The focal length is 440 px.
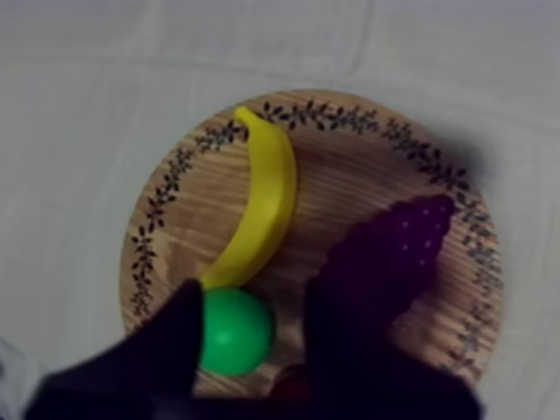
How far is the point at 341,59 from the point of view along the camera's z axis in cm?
33.8

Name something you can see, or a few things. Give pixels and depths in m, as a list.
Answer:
- banana (263,206): 0.304 m
- pear (235,328): 0.287 m
- grapes (390,250): 0.266 m
- board (163,201): 0.359 m

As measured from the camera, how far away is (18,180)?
42.6 cm

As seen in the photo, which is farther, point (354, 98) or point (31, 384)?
point (31, 384)

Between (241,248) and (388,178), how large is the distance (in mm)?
118

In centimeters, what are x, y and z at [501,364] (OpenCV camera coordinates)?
(16.6, 11.6, 28.0)

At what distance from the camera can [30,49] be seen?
448 mm

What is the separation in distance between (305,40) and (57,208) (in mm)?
292

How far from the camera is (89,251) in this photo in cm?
38.6

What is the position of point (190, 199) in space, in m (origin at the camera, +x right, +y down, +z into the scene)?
(-0.074, -0.009, 0.354)

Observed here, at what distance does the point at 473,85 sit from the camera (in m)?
0.31

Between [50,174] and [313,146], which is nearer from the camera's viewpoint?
[313,146]

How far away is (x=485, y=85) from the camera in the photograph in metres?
0.30

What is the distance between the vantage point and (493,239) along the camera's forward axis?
0.28m

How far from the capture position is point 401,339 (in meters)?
0.30

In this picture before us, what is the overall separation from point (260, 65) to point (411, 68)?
0.13 m

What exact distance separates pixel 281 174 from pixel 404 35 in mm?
158

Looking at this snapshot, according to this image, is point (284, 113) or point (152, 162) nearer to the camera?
point (284, 113)
